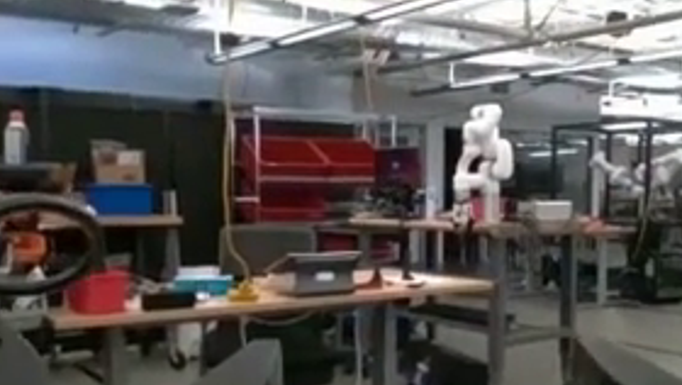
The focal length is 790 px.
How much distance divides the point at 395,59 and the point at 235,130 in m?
1.261

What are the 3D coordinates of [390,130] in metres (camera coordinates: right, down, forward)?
(0.355, -0.435, 5.661)

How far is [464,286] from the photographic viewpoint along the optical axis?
3268 mm

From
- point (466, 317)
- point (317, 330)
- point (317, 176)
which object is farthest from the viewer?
point (317, 176)

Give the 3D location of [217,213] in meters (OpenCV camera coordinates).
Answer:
(-0.815, 0.143, 5.239)

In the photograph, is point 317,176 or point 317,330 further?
point 317,176

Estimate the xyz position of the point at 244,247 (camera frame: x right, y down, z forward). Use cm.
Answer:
(-40.2, 23.2, 329.8)

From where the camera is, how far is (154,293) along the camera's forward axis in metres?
2.581

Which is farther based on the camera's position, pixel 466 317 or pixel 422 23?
pixel 422 23

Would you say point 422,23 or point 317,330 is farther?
point 422,23

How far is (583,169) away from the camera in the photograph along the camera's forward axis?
5532 mm

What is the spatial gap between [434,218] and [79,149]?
7.557ft

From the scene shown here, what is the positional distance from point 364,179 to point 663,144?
212.1cm

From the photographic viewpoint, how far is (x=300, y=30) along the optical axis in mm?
5569

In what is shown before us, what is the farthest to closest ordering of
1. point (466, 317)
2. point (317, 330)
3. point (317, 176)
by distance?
1. point (317, 176)
2. point (466, 317)
3. point (317, 330)

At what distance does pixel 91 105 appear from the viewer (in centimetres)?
511.8

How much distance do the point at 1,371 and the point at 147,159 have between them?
5064mm

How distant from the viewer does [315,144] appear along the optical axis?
5.383 m

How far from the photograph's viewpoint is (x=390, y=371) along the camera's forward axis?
137.96 inches

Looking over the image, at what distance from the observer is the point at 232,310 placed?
2618 millimetres

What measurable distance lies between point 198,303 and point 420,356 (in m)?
2.040

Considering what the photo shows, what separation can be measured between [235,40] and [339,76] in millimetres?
787

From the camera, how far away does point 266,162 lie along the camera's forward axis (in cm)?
531.4
